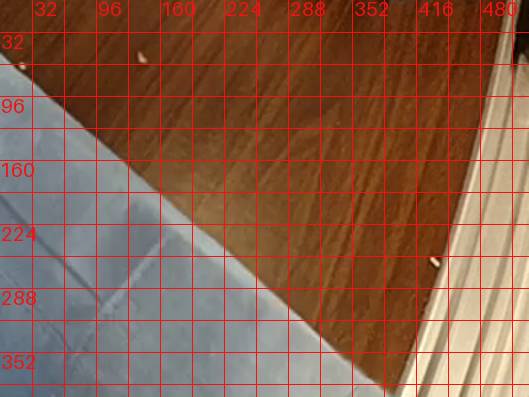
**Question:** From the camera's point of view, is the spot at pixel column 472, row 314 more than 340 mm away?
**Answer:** no

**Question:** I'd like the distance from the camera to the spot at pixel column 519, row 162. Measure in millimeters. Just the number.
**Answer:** 318

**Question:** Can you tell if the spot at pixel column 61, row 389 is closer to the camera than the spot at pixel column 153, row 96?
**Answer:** yes

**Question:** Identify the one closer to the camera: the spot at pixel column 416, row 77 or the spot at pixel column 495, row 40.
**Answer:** spot at pixel column 416, row 77

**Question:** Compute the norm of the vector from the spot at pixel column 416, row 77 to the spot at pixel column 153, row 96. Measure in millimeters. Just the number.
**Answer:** 137

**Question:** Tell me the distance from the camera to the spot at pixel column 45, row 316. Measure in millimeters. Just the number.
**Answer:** 146

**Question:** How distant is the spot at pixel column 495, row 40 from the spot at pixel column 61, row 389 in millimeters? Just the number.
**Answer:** 297

